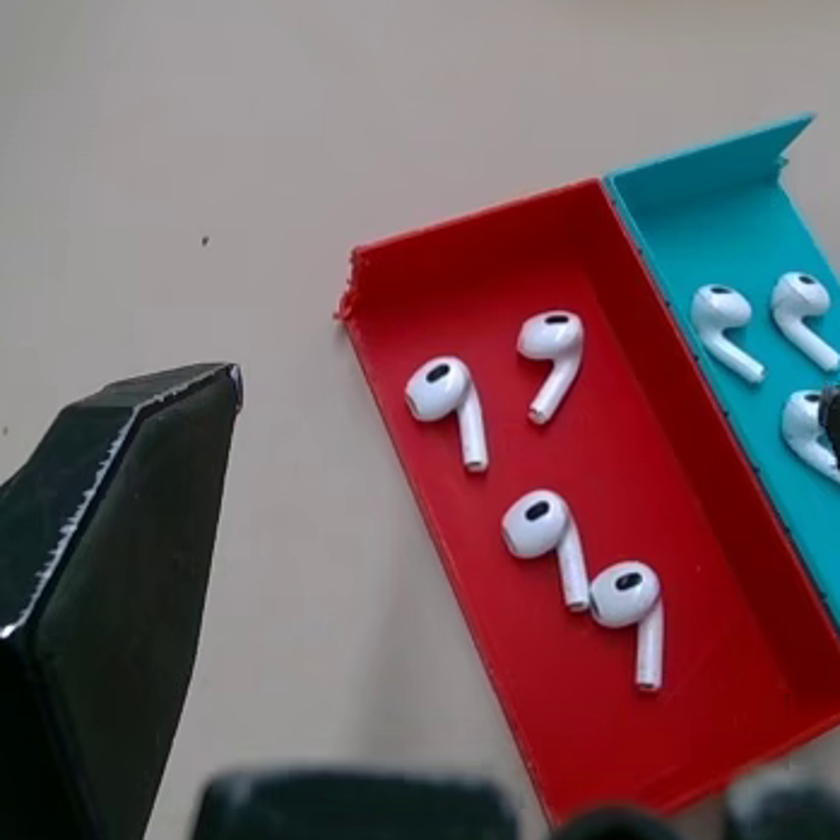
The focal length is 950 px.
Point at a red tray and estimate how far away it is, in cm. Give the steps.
Location: (651, 468)
Opposite edges: (443, 559), (732, 438)
Span in pixels = √((732 - 443)² + (559 - 438)²) = 313 px
Real span ≈ 7.9 cm
Depth = focal length · real span / span in pixels = 950 · 7.9 / 313 = 24.0 cm
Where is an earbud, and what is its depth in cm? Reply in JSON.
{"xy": [441, 388], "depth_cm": 24.6}
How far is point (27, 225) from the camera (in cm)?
25.8
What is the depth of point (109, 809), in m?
0.066
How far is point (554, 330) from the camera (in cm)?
25.9
